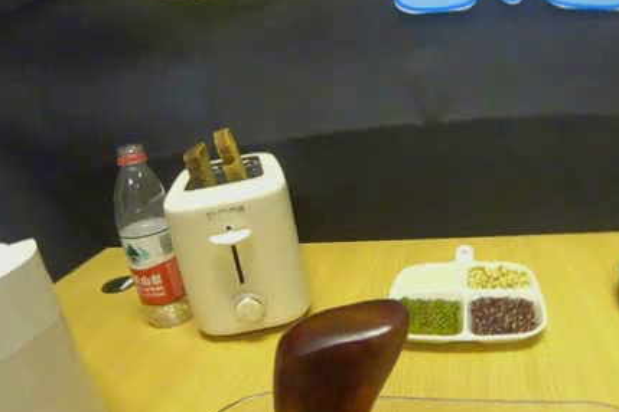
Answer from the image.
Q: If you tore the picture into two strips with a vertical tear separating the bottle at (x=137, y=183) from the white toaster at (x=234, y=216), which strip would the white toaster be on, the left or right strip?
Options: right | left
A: right
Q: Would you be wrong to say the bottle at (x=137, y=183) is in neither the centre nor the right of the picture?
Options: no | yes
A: no
